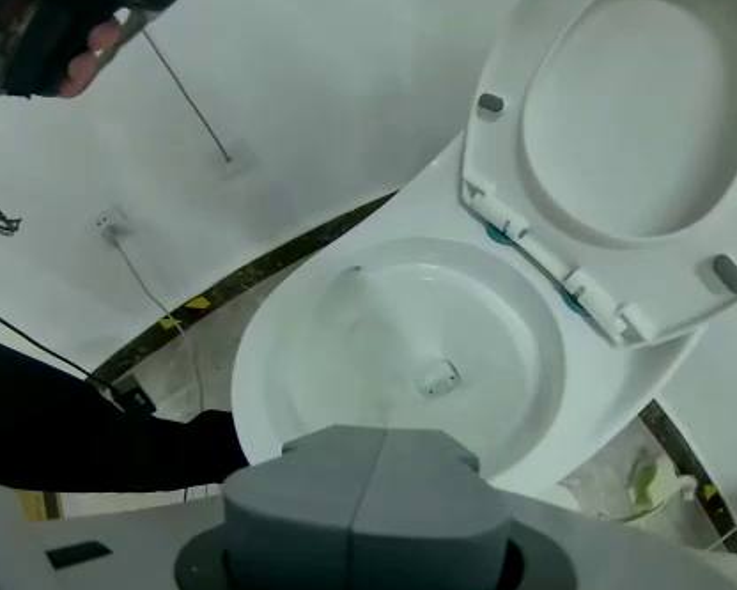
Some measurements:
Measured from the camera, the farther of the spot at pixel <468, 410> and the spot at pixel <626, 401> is the spot at pixel <468, 410>.
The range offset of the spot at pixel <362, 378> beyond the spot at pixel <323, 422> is 8.9 centimetres.
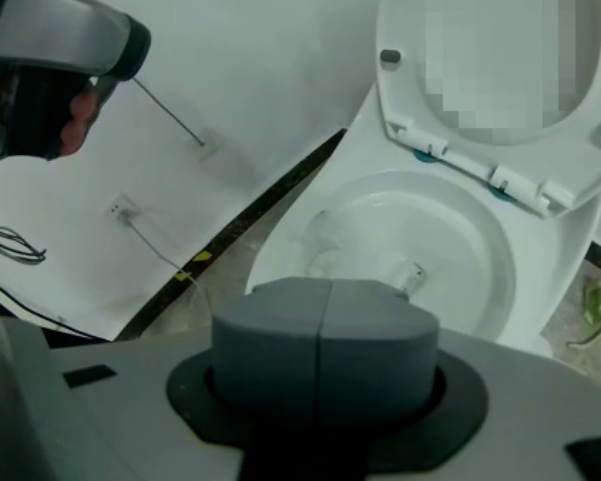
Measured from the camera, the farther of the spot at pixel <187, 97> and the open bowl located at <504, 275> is the spot at pixel <187, 97>.
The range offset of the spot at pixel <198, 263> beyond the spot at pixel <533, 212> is 63.9 centimetres.
